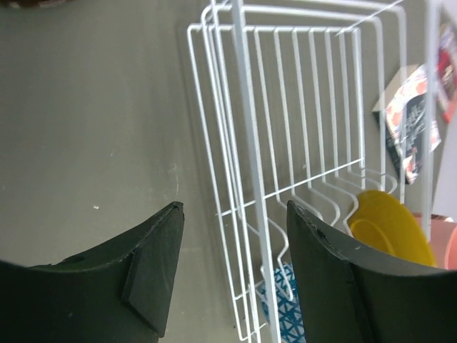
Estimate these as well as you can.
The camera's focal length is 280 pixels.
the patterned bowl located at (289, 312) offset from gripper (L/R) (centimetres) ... 6.4 right
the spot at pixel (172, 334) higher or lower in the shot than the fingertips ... lower
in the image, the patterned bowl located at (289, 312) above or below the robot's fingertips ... below
